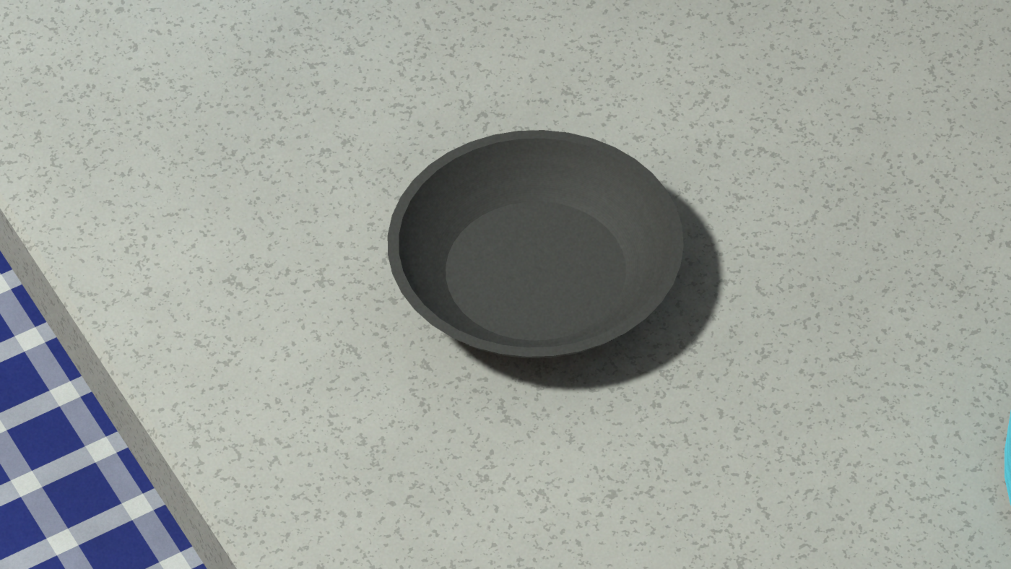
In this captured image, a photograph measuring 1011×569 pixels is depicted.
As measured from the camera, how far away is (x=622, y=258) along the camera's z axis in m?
0.95

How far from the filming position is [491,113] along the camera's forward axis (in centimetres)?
98.6

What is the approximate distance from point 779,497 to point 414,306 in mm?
108

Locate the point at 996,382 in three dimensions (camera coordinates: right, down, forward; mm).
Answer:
(129, 26, 923)

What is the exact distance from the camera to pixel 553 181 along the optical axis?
0.96 meters

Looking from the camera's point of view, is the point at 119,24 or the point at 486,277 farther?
the point at 119,24

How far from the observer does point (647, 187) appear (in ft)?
3.11

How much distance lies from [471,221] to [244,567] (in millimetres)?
124

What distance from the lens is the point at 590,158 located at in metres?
0.96

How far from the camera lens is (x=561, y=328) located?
0.93 meters

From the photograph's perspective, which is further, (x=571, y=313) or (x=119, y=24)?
(x=119, y=24)

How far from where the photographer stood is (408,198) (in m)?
0.94

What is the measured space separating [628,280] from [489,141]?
0.06 m

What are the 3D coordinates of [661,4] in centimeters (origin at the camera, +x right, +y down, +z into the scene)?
(4.5, -8.0, 101.2)

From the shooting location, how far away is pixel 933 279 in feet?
3.10

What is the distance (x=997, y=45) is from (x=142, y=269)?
0.824 ft
